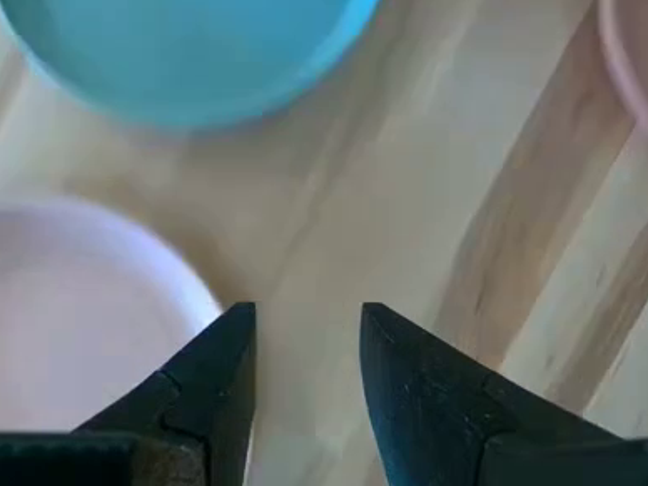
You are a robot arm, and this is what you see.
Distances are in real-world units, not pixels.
Prompt: Based on this photo, what's the distance between the point at <146, 12> and the point at <30, 321>?
Response: 6.3 in

Prompt: Based on this photo, what's the distance between the point at <541, 314> and the point at <615, 65>?
Response: 4.5 in

Prompt: Based on this photo, what's the distance between the point at <460, 147> and the point at <116, 281>?
Response: 6.9 in

